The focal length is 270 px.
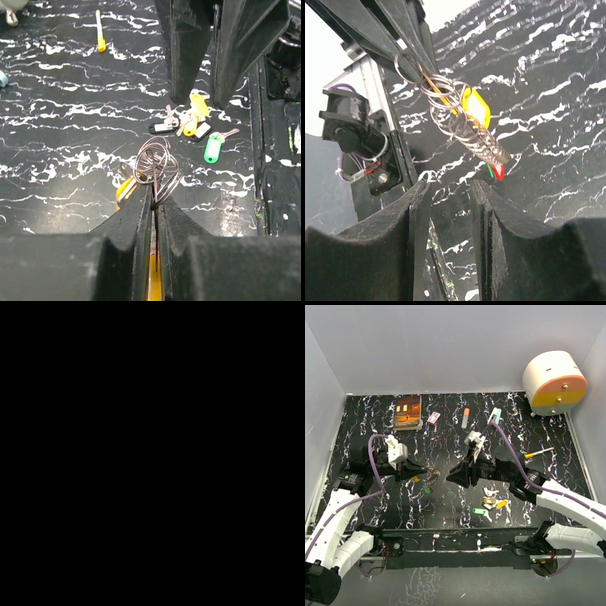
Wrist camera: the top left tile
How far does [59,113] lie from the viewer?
0.49m

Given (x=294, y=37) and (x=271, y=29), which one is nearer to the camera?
(x=271, y=29)

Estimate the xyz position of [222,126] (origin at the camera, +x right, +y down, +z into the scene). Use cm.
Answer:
(12.3, -4.1, 45.6)

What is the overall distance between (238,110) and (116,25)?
0.35 metres

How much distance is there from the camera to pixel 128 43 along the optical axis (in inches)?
22.91

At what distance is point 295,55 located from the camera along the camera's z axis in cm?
47.6

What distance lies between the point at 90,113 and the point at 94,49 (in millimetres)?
174

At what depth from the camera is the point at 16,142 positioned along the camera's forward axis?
460 millimetres

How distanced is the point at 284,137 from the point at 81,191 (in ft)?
1.12

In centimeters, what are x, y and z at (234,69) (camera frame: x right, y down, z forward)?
(5.3, -5.1, 16.7)

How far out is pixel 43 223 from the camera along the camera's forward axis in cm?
38.3

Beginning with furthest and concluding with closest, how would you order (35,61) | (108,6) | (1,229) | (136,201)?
1. (108,6)
2. (35,61)
3. (1,229)
4. (136,201)

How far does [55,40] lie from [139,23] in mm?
193

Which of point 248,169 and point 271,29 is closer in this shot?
point 271,29

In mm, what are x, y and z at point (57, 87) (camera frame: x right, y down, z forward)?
(-180, -122, 524)

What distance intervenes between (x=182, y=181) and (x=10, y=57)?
1.504 feet

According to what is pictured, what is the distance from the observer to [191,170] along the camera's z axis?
1.365 ft

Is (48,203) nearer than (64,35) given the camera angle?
Yes

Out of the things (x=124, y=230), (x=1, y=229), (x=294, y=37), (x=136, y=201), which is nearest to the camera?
(x=124, y=230)

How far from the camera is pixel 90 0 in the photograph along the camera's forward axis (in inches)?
26.64

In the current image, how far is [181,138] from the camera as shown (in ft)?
1.47

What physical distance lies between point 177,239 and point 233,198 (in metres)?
0.34

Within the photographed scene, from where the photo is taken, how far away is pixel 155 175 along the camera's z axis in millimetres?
137
